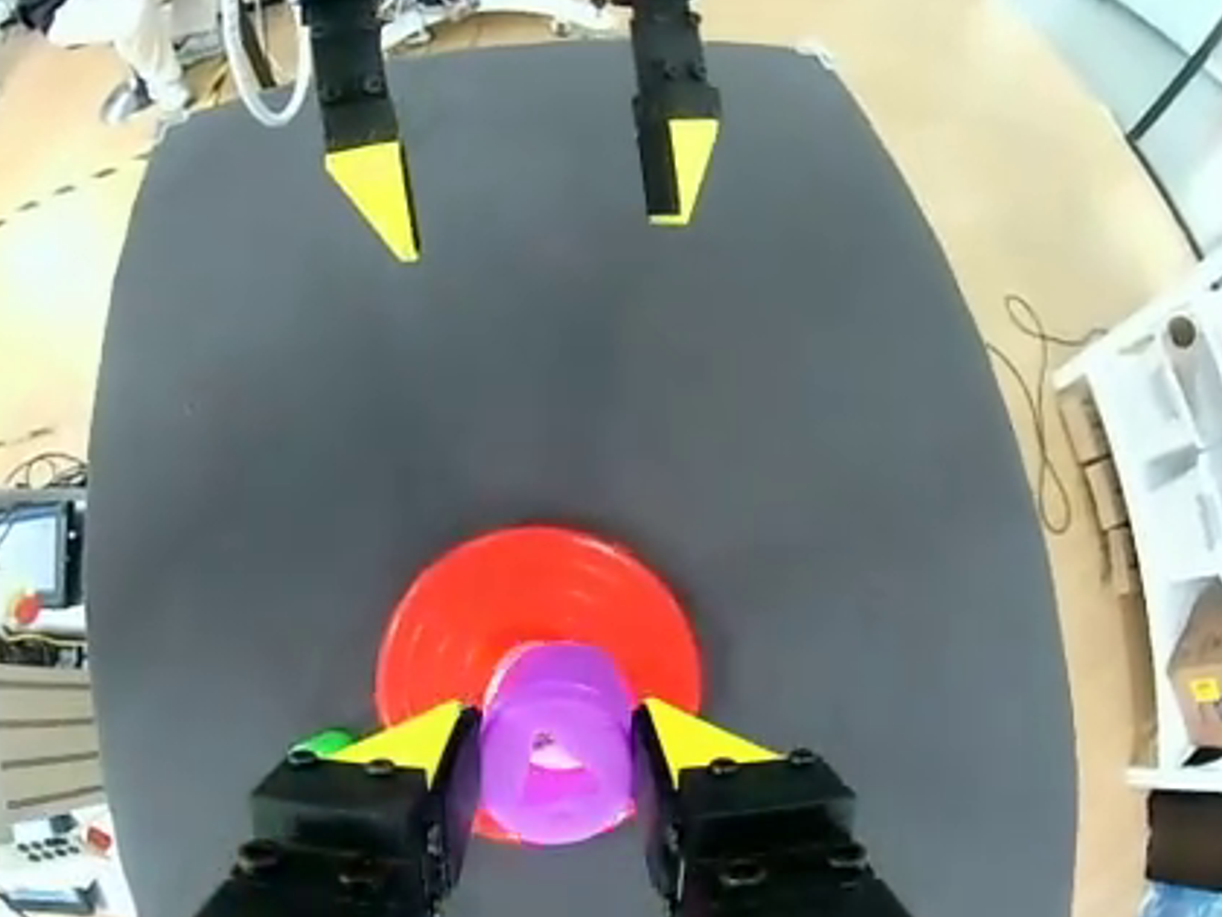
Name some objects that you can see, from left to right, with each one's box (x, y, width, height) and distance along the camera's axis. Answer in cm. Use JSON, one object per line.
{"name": "red plate", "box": [375, 527, 326, 198], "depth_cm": 31.0}
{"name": "cardboard box", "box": [1059, 393, 52, 73], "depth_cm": 119.1}

